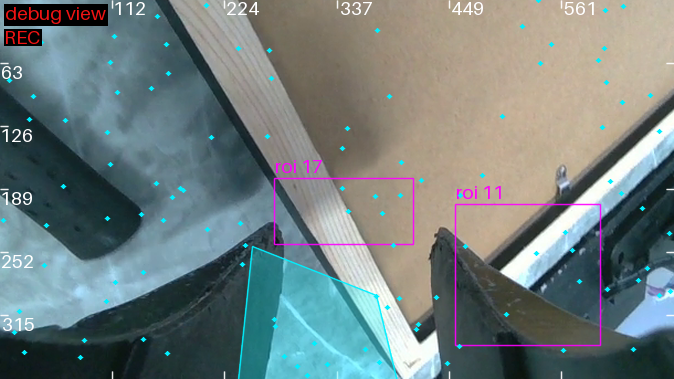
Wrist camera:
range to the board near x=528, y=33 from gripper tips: 4 in
